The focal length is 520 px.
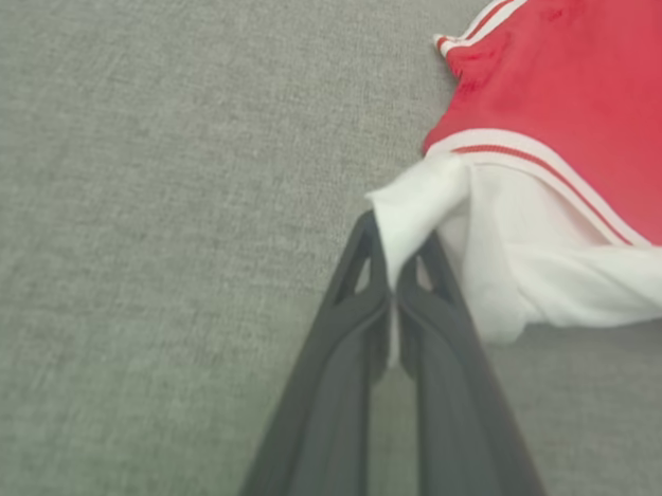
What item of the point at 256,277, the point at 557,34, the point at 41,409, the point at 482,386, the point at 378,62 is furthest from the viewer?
the point at 557,34

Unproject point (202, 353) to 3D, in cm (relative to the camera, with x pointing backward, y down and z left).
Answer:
(-13.2, 2.4, 3.0)

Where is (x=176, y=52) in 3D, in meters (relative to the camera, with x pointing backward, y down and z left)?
(-0.189, -0.071, 0.055)

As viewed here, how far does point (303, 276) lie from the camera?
0.145m

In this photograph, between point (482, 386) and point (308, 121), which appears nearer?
point (482, 386)

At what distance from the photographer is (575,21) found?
237 mm

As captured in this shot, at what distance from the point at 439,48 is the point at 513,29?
4.0 cm

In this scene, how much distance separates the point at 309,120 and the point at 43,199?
0.080 m

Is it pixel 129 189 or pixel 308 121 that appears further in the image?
pixel 308 121

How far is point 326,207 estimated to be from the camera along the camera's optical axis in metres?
0.159

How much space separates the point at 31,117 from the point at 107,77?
1.06 inches

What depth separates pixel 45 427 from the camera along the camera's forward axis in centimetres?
12.1

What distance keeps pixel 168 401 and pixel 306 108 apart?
10.3cm

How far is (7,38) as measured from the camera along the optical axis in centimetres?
18.3

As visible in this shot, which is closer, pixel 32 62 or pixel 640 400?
pixel 640 400

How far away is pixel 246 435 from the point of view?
12.4 cm

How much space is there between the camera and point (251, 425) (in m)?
0.125

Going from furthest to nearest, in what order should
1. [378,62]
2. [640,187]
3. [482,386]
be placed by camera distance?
[378,62] > [640,187] > [482,386]

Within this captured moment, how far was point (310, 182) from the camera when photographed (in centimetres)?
16.3

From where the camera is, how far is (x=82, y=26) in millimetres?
191

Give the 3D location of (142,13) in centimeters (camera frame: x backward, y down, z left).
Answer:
(-20.0, -9.0, 7.2)

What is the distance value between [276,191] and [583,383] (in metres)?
0.103

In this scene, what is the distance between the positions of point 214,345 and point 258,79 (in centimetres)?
9.8
